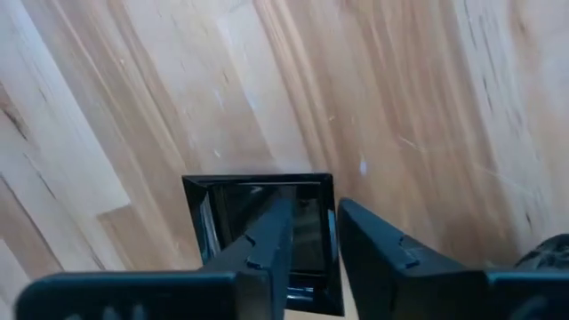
Q: What is the depth gap between the gripper fingertips and the small square black plate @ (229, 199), along the approach direction only?
A: 17 millimeters
Q: Estimate the left/right move needed to align the gripper with the small square black plate.
A: 37 millimeters to the left
